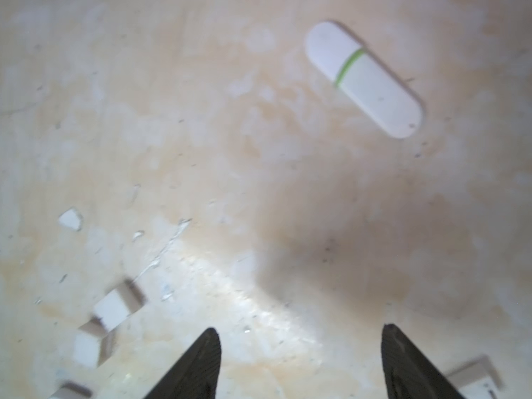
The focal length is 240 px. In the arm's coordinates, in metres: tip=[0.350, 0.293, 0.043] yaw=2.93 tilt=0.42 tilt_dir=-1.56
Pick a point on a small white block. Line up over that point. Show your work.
Small white block: pixel (120, 304)
Spot straight below the gripper: (306, 307)
Offset right in the picture ≈ -0.097 m
Offset up in the picture ≈ 0.000 m
Picture right, in the arm's axes = (cos(yaw), sin(yaw)) = (cos(2.93), sin(2.93)) = (-0.978, 0.210)
Picture up, in the arm's axes = (-sin(yaw), cos(yaw)) = (-0.210, -0.978)
Move = offset right × picture right + offset up × picture up = -0.097 × (-0.978, 0.210) + 0.000 × (-0.210, -0.978) = (0.095, -0.020) m
Target = tip + move = (0.350, 0.293) + (0.095, -0.020) = (0.445, 0.273) m
Length of the move = √(0.095² + (-0.020)²) = 0.097 m
Lined up before moving (within 0.02 m)? 0.097 ≥ 0.02, so no
